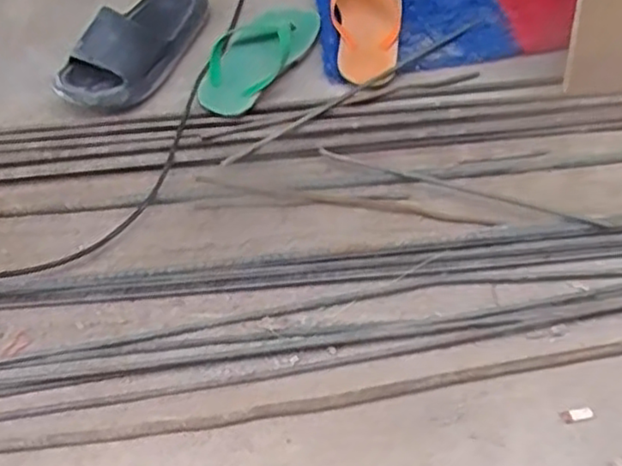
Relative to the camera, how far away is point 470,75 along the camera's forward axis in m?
0.975

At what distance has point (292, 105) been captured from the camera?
92.2 cm

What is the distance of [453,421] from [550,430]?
90 mm

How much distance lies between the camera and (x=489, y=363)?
66.6 cm

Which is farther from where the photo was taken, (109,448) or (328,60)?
(328,60)

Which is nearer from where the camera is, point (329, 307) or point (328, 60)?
point (329, 307)

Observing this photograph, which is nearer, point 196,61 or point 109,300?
point 109,300

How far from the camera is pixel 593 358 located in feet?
2.190

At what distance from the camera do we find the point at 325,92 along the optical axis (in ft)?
3.112

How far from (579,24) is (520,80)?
0.338 feet

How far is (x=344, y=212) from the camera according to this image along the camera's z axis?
0.799m

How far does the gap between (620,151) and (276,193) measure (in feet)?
1.481

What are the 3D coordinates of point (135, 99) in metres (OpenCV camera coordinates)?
(-0.235, -0.179, 0.913)

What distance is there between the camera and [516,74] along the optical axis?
3.218 ft

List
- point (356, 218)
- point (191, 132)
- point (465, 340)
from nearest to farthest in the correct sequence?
point (465, 340) < point (356, 218) < point (191, 132)

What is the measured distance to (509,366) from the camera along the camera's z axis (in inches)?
26.21

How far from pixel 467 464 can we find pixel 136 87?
0.633 meters

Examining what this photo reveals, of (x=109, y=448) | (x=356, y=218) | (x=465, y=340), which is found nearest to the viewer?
(x=109, y=448)

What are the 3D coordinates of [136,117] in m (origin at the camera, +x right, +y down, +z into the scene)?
(-0.232, -0.154, 0.907)

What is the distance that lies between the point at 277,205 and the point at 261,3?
391 millimetres

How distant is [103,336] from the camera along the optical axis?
681mm

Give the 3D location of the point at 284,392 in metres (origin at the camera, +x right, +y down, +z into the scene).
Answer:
(-0.025, 0.152, 0.640)

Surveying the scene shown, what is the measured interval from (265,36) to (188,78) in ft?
0.408
